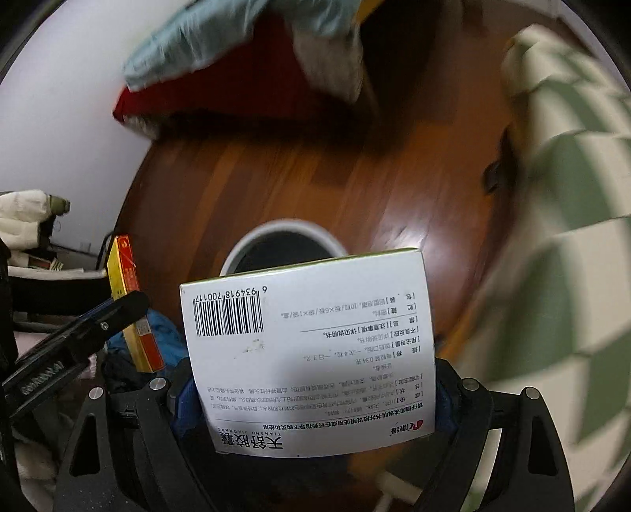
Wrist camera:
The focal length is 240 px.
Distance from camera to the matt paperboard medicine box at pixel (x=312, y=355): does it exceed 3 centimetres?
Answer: yes
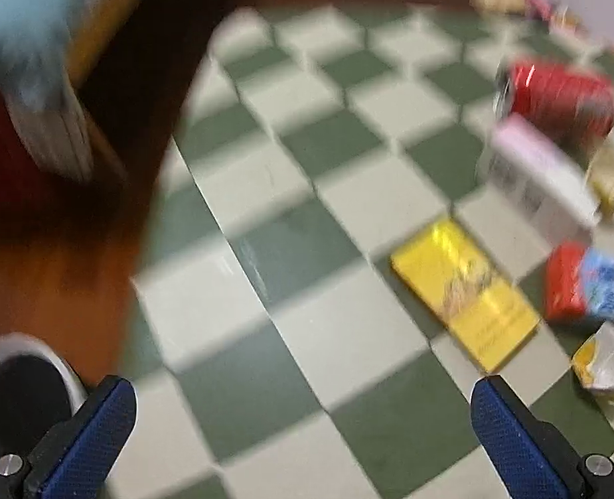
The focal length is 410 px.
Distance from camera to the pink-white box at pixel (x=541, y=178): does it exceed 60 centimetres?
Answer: no
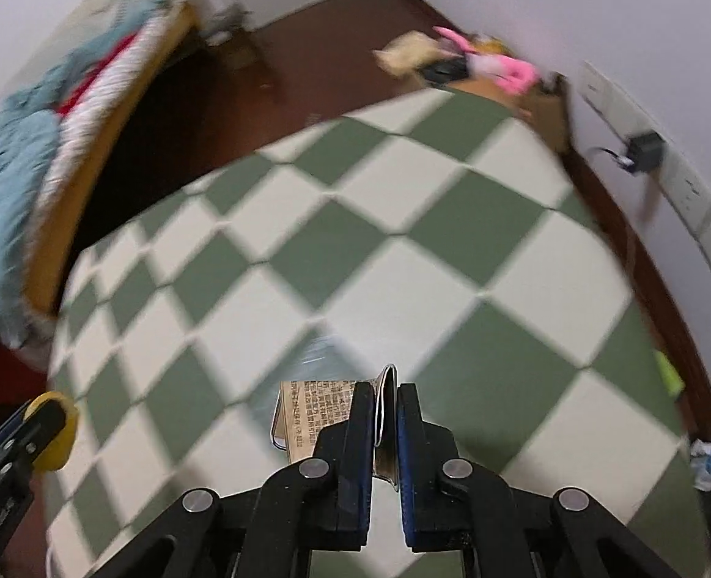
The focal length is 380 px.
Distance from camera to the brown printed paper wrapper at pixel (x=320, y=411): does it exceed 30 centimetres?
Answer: no
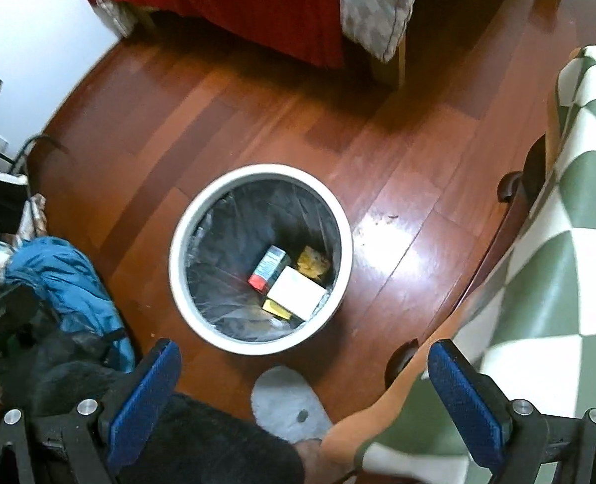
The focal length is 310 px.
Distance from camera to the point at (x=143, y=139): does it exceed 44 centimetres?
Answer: yes
